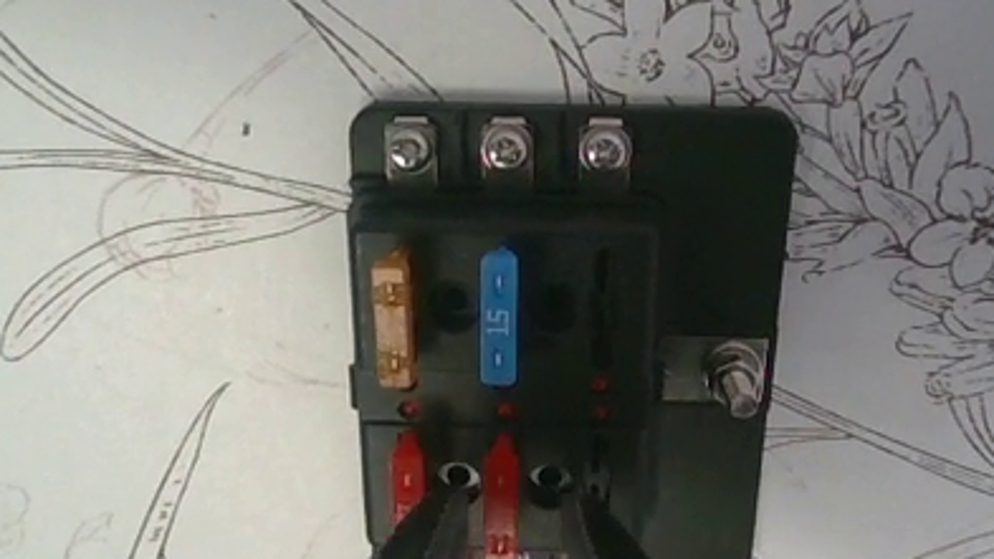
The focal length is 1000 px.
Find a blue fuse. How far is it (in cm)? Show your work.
Location: (499, 266)
Opposite edges: (499, 249), (499, 385)
Apparent size = 385 - 249 = 136 px
Actual size ≈ 2.0 cm
Distance = focal length * actual size / apparent size = 1000 * 2.0 / 136 = 14.7 cm
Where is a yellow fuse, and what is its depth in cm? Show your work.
Location: (393, 271)
Opposite edges: (390, 254), (397, 388)
Apparent size = sqrt((397 - 390)^2 + (388 - 254)^2) = 134 px
Actual size ≈ 2.0 cm
Distance = focal length * actual size / apparent size = 1000 * 2.0 / 134 = 14.9 cm
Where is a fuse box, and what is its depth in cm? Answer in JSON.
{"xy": [565, 266], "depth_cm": 14.8}
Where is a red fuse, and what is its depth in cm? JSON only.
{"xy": [504, 481], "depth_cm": 15.6}
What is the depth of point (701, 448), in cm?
17.5
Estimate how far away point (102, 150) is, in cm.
16.3
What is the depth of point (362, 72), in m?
0.16
